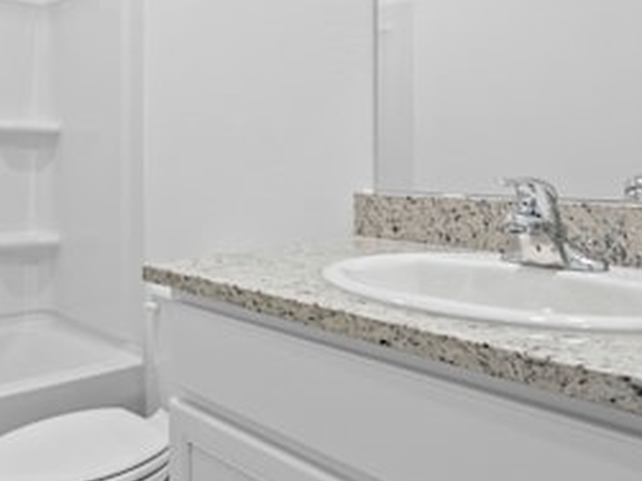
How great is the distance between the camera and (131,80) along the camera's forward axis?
216 cm

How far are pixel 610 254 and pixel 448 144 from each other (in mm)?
374

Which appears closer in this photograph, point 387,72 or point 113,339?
point 387,72

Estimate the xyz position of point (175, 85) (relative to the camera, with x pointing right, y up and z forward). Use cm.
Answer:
(-47, 49, 202)

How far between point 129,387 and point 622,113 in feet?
5.32

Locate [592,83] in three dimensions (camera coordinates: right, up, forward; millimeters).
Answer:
(461, 282, 1228)

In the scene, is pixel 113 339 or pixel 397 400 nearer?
pixel 397 400

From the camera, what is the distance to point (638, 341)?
0.73 meters

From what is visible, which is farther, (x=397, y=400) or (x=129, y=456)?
(x=129, y=456)

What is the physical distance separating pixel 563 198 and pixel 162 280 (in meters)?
0.73

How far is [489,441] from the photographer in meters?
0.73

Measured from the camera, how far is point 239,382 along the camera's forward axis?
1.00 meters

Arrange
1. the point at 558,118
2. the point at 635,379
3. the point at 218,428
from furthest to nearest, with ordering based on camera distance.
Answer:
the point at 558,118
the point at 218,428
the point at 635,379

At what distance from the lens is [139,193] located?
220 centimetres

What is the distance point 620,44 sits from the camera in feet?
3.90

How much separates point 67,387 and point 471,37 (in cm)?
151

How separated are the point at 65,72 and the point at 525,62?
1.87m

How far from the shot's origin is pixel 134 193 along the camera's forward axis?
86.8 inches

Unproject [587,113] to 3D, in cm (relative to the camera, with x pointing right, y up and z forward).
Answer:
(45, 23, 124)

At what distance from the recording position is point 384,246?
1391 mm

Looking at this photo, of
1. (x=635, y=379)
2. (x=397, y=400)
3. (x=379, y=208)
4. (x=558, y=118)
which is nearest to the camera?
(x=635, y=379)

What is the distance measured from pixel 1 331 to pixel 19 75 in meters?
1.03

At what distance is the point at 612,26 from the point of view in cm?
120
